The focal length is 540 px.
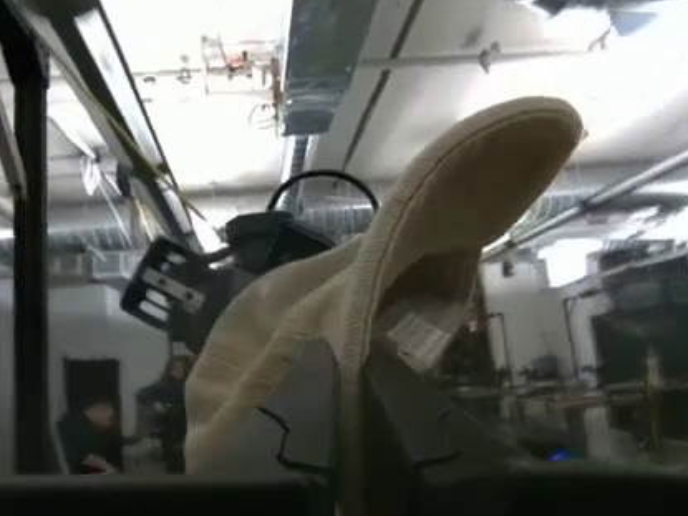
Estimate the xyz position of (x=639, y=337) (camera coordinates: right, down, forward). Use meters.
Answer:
(2.659, 0.729, 5.123)

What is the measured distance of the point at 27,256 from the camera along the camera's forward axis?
2.249 feet

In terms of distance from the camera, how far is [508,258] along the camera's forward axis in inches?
228.34

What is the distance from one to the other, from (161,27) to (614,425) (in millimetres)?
4871

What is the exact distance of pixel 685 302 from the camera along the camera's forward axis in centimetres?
505.4

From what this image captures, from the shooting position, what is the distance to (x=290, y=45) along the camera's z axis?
234.6 cm

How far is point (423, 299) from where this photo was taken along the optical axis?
0.14 metres

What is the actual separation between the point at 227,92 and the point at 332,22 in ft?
3.89

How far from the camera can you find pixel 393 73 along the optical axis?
3.49 m

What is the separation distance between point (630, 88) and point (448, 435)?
4391 mm

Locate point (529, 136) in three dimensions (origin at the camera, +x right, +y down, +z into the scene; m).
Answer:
(0.039, -0.025, 0.118)

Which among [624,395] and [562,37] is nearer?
[562,37]

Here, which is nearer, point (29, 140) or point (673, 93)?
point (29, 140)

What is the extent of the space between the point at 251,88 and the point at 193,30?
1.913 feet

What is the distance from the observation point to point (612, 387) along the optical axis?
200.50 inches

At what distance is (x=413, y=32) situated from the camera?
10.283 feet

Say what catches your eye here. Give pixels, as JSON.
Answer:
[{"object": "inner label", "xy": [421, 339]}]

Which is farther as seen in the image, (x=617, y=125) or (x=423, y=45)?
(x=617, y=125)
